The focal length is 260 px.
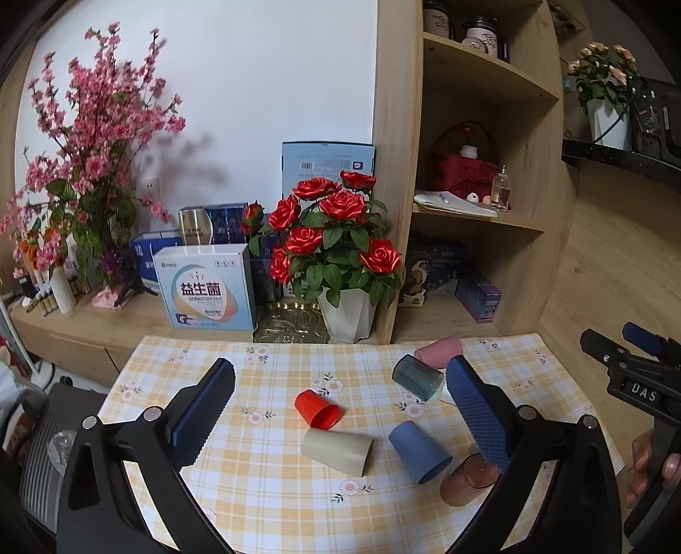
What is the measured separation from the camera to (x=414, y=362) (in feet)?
1.679

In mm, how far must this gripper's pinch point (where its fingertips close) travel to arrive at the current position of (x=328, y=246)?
338

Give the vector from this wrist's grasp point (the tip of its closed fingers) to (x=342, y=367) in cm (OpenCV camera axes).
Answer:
(0.9, 15.7, 44.5)

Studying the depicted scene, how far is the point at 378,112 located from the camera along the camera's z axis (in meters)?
0.638

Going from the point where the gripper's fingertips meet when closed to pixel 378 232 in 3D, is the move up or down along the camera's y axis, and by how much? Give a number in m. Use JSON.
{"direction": "up", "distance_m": 0.134}

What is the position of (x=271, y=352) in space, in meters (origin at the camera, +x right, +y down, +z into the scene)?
(-0.163, 0.167, 0.607)

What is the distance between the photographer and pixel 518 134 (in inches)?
22.23

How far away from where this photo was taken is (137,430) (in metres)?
0.053

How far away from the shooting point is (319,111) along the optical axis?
2.302 feet

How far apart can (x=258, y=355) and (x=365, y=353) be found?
0.849 feet

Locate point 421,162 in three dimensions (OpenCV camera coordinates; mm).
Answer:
(271, -394, 766)

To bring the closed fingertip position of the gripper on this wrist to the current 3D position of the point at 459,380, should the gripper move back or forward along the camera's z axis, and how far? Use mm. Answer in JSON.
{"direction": "back", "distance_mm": 32}

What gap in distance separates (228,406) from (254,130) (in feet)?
2.581

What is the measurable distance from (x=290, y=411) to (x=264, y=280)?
44.5 cm

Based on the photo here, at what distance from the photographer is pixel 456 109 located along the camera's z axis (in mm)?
676

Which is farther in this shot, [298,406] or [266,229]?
[266,229]

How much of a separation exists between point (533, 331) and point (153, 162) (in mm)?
1469

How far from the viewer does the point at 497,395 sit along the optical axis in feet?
0.254

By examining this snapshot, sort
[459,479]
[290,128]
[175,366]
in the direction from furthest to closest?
[290,128]
[175,366]
[459,479]

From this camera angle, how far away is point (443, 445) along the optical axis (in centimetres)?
38.9

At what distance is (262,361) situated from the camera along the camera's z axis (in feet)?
1.887

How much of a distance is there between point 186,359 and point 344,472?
449 millimetres

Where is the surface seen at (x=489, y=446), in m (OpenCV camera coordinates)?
(0.052, 0.056, 0.066)

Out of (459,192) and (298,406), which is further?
(459,192)

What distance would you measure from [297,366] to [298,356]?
0.111ft

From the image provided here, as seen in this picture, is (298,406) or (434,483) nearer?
(434,483)

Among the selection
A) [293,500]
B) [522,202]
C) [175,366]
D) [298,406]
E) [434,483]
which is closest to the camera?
[293,500]
